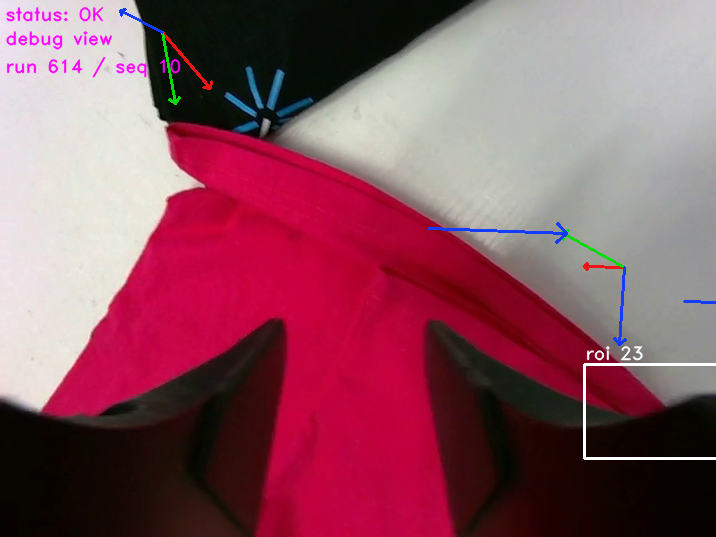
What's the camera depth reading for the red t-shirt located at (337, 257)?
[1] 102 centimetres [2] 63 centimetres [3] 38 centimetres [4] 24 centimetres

[4] 24 centimetres

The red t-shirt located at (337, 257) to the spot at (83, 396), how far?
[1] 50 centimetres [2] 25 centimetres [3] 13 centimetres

[2] 25 centimetres

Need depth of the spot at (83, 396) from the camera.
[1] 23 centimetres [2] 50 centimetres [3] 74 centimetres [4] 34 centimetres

[4] 34 centimetres

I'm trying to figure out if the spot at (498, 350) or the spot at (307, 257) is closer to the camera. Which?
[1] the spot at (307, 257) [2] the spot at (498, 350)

[2] the spot at (498, 350)

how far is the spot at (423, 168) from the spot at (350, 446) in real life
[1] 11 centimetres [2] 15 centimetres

[2] 15 centimetres

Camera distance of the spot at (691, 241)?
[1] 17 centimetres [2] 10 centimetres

[1] 17 centimetres

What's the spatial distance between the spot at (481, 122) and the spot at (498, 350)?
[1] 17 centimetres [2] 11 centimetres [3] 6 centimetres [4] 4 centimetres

[2] 11 centimetres

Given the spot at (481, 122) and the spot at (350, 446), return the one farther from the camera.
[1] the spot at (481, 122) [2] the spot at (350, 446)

[2] the spot at (350, 446)

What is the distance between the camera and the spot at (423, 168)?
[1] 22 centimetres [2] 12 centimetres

[1] 22 centimetres

